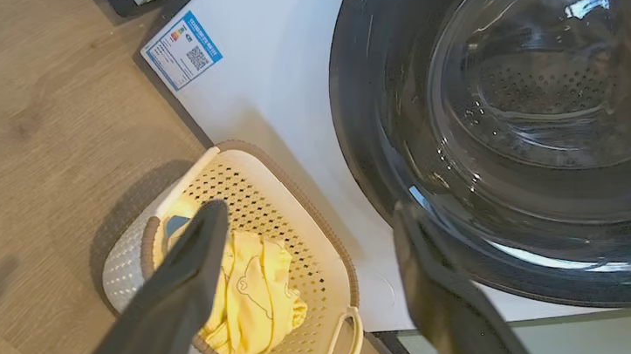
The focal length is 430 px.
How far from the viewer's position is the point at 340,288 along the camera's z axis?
0.59 meters

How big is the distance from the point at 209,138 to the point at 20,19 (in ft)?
0.94

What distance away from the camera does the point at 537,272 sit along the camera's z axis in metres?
0.50

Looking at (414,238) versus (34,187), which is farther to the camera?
(34,187)

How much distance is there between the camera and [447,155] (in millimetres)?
489

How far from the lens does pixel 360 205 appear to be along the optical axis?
597mm

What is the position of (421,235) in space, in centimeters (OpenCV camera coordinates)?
(2.2, 1.3, 9.2)

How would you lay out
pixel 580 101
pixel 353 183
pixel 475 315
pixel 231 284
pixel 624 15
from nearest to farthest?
pixel 475 315
pixel 624 15
pixel 580 101
pixel 231 284
pixel 353 183

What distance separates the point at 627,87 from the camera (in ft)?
1.29

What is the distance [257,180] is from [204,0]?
0.23 meters

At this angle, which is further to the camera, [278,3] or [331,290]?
[331,290]

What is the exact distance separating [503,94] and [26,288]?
0.53 metres

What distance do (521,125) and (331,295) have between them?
0.32 metres

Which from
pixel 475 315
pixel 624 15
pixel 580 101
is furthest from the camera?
pixel 580 101

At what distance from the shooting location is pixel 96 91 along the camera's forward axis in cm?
56.7

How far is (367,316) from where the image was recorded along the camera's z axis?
0.75 meters

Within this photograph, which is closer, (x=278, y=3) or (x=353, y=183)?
(x=278, y=3)

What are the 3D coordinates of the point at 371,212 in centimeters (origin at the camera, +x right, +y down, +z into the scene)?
(7.6, 5.0, 59.6)

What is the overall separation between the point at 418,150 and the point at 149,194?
0.35 metres

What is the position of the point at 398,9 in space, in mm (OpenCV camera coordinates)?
(78, -159, 401)

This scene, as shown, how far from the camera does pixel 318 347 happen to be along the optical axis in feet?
1.82

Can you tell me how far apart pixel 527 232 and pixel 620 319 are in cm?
19.2

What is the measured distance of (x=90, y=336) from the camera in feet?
1.53
